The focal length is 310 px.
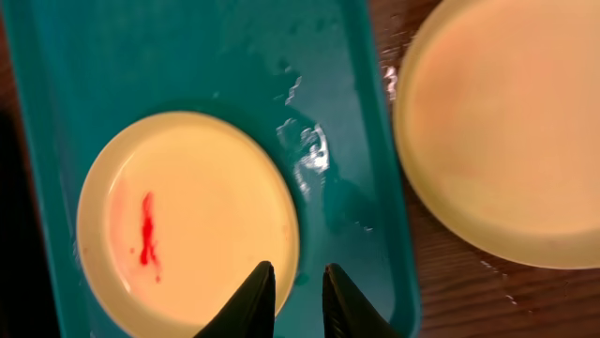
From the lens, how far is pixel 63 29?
0.872ft

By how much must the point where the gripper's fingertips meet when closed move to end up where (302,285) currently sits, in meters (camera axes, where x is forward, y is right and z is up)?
(0.134, 0.004, -0.054)

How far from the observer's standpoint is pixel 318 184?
224 millimetres

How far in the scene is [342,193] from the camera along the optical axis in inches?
8.69

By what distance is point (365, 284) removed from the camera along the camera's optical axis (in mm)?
220

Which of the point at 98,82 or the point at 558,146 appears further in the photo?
the point at 98,82

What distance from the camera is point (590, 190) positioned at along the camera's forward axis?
0.617ft

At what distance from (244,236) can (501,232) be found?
0.178 metres

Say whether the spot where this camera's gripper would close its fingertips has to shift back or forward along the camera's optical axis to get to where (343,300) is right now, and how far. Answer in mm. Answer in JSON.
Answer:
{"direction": "back", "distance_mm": 27}

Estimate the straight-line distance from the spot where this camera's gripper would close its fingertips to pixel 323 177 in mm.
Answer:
133

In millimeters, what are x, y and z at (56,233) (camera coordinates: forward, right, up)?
(268, -214, -58)

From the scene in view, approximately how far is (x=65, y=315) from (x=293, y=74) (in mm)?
284

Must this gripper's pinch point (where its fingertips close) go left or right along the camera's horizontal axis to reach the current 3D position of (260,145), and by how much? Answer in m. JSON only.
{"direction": "left", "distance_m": 0.028}

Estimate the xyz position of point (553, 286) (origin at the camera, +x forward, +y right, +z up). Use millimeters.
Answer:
(196, 167, -77)

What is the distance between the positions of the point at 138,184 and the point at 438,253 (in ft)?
0.783

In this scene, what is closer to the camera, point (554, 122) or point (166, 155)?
point (554, 122)

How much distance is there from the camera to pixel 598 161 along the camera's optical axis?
18.6 cm

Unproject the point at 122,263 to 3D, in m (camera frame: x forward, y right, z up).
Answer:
(0.258, -0.150, -0.082)

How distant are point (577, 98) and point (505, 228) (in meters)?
0.091

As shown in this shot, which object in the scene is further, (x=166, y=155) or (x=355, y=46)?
(x=166, y=155)

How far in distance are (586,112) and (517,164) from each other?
49mm

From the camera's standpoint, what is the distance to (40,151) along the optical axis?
26.6 centimetres

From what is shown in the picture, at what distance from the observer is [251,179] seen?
9.13 inches

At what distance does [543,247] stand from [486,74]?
0.116m

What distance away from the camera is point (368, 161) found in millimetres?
216
